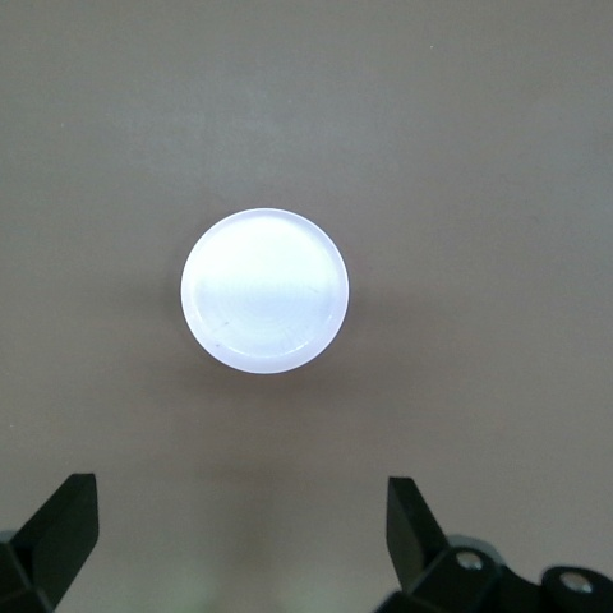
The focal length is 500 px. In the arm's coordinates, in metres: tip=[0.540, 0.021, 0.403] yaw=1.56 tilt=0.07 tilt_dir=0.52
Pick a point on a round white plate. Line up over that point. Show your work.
Round white plate: pixel (263, 290)
Where the gripper would land: (253, 299)
Gap right in the image ≈ 0.012 m
Gap up in the image ≈ 0.010 m
Image right, in the arm's axes = (cos(yaw), sin(yaw)) = (cos(1.56), sin(1.56)) = (0.011, 1.000)
Image up, in the arm's axes = (-sin(yaw), cos(yaw)) = (-1.000, 0.011)
Move = gap right × image right + gap up × image up = 0.012 × (0.011, 1.000) + 0.010 × (-1.000, 0.011) = (-0.010, 0.012) m
Goal = tip + move = (0.540, 0.021) + (-0.010, 0.012) = (0.530, 0.033) m
Distance to move = √((-0.010)² + 0.012²) = 0.016 m
Already lined up (within 0.02 m)? 0.016 < 0.02, so yes
